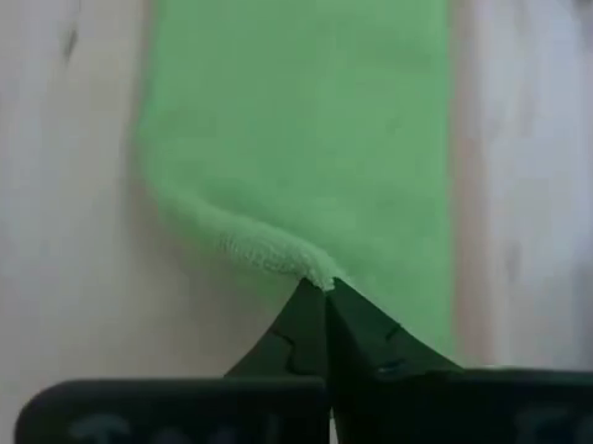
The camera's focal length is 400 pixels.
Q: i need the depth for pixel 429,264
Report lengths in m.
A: 0.194 metres
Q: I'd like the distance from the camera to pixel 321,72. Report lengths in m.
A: 0.183 metres
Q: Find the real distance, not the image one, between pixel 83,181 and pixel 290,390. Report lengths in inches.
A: 5.2 inches
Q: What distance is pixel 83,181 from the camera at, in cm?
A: 13.8 centimetres
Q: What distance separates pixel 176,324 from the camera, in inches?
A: 5.6 inches
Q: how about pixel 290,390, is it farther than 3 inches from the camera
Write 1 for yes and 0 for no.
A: 0
